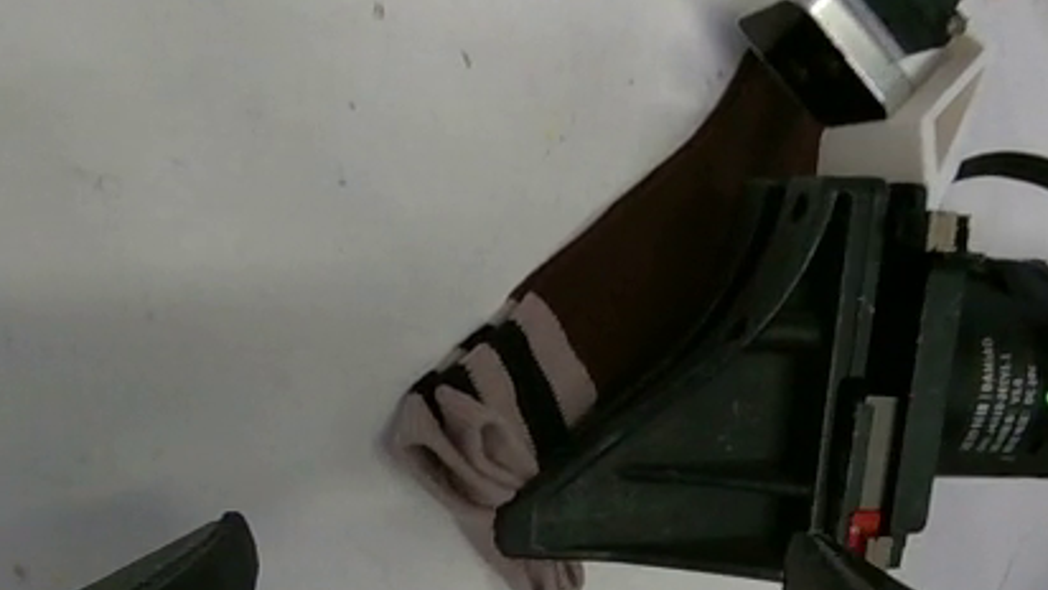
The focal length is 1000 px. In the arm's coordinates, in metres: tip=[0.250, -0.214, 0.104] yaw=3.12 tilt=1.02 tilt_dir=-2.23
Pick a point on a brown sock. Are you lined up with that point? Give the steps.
Brown sock: at (614, 303)
Where the gripper would land if it went straight down: (227, 468)
Offset right in the image: about 0.108 m
Offset up in the image: about 0.037 m
Image right, in the arm's axes = (cos(yaw), sin(yaw)) = (cos(3.12), sin(3.12)) = (-1.000, 0.022)
Image up, in the arm's axes = (-sin(yaw), cos(yaw)) = (-0.022, -1.000)
Move = offset right * image right + offset up * image up = 0.108 * (-1.000, 0.022) + 0.037 * (-0.022, -1.000) = (-0.109, -0.035) m
New position = tip + move = (0.250, -0.214) + (-0.109, -0.035) = (0.141, -0.249) m
Length of the move = sqrt((-0.109)^2 + (-0.035)^2) = 0.114 m
Lined up (within 0.02 m)? 0.114 >= 0.02, so no
